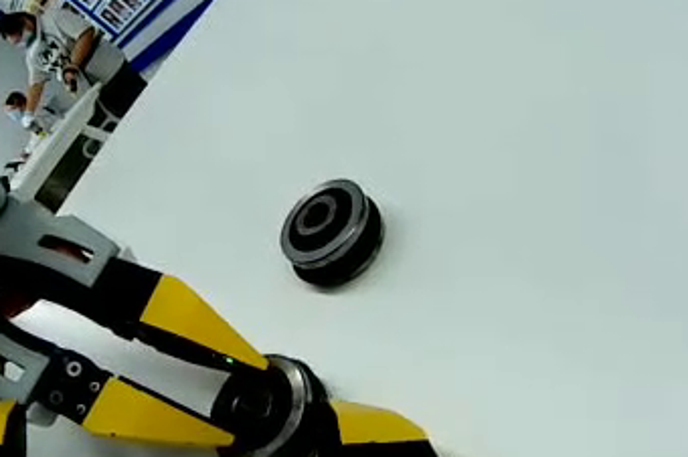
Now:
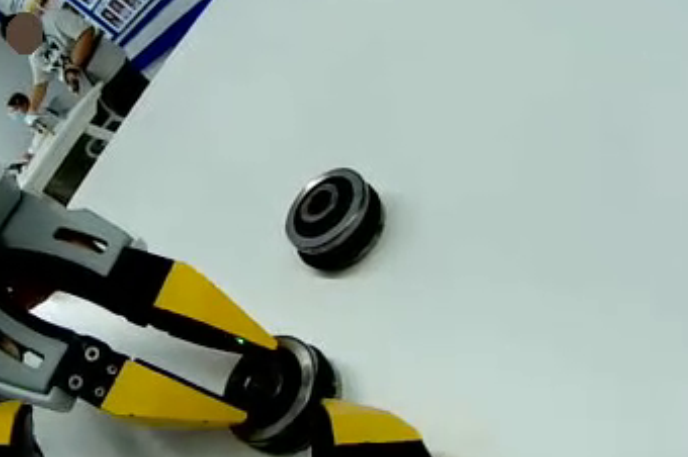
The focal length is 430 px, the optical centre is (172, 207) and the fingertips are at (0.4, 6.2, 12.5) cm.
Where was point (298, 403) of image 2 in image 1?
[289, 426]
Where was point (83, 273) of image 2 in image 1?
[68, 283]
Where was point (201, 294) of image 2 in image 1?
[189, 309]
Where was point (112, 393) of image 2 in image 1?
[94, 410]
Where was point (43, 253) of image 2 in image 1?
[27, 261]
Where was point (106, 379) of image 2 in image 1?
[88, 396]
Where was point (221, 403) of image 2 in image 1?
[207, 425]
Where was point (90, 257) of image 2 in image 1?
[75, 267]
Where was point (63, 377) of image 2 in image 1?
[44, 392]
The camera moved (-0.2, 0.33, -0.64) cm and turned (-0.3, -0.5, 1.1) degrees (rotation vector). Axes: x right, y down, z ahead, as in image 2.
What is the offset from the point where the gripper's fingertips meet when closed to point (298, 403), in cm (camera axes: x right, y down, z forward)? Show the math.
In image 1: (289, 426)
Lens distortion: too large to triangulate
Depth ≈ 12.4 cm
Right of the camera ≈ 4.1 cm
Down from the camera ≈ 6.3 cm
From the fingertips = (right, down, depth) - fingertips = (4.1, 6.3, 12.4) - (0.4, 6.2, 12.5) = (3.7, 0.1, -0.1) cm
Between the fingers? maybe
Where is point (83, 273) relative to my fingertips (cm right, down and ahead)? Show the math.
In image 1: (68, 283)
Lens distortion: small
Without the rotation = (68, 283) rotated by (0.3, 0.5, -1.1) degrees = (74, 282)
Shift in x = 74 - 83 = -9 px, too small to triangulate
Depth ≈ 16.6 cm
Right of the camera = (x - centre x) * depth / focal length = (83 - 172) * 16.6 / 430 = -3.4 cm
Down from the camera = (y - centre y) * depth / focal length = (273 - 207) * 16.6 / 430 = 2.5 cm
From the fingertips = (right, down, depth) - fingertips = (-3.4, 2.5, 16.6) - (0.4, 6.2, 12.5) = (-3.8, -3.7, 4.1) cm
Between the fingers? no
